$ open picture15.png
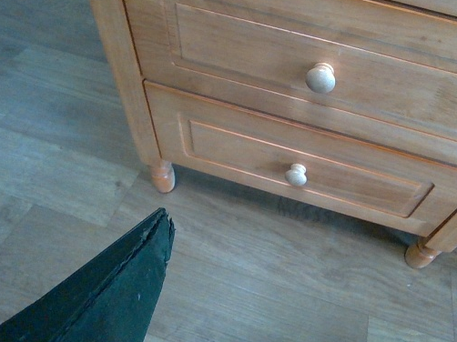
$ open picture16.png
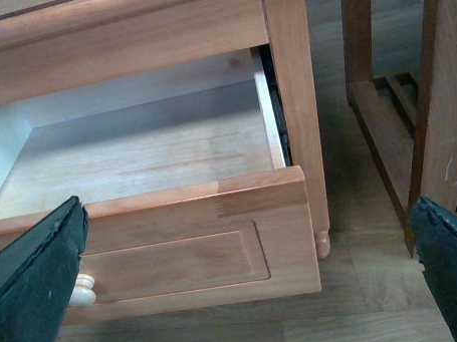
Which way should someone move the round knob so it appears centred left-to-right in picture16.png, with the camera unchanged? Right.
